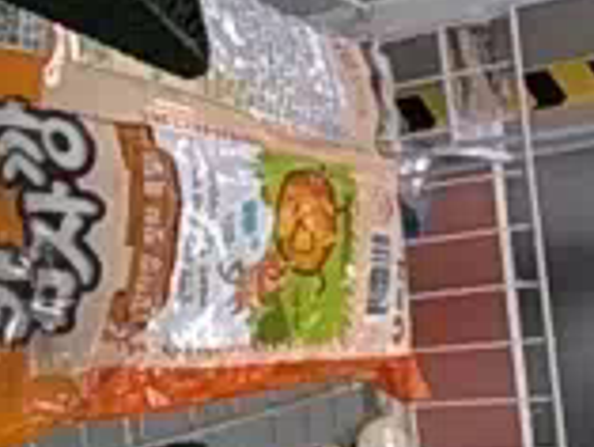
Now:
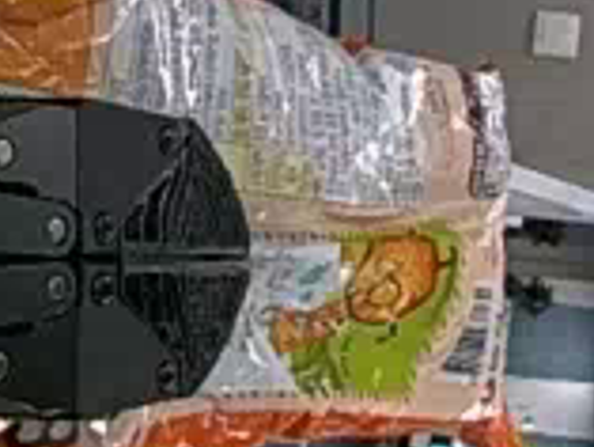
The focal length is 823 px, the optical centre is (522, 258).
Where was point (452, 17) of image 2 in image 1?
out of view
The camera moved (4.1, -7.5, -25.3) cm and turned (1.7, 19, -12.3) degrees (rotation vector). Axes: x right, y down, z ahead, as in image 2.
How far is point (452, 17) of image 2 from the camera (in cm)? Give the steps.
Match in image 1: out of view, so can't triangulate
Depth ≈ 233.5 cm
